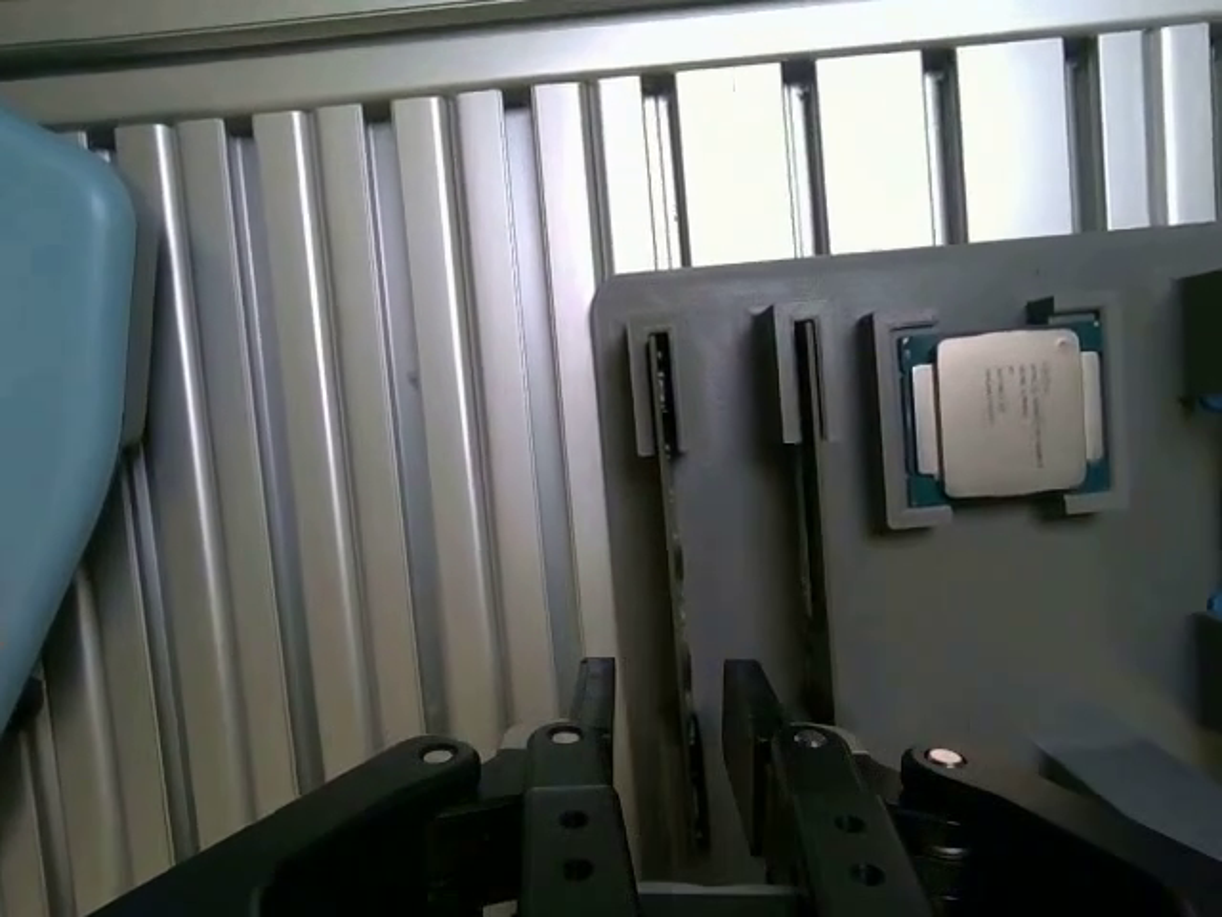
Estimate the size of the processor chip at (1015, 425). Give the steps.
Real size ≈ 4.2 cm
Endpoints: (1008, 331), (1021, 493)
Size in pixels = √((1021 - 1008)² + (493 - 331)²) = 163 px
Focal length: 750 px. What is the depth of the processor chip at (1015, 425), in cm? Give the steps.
Distance from the camera = focal length · real size / size in pixels = 750 · 4.2 / 163 = 19.3 cm
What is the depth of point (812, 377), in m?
0.179
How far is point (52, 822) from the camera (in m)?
0.225
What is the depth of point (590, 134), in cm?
21.3
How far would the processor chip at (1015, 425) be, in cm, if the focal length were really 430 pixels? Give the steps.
Distance from the camera = focal length · real size / size in pixels = 430 · 4.2 / 163 = 11.1 cm
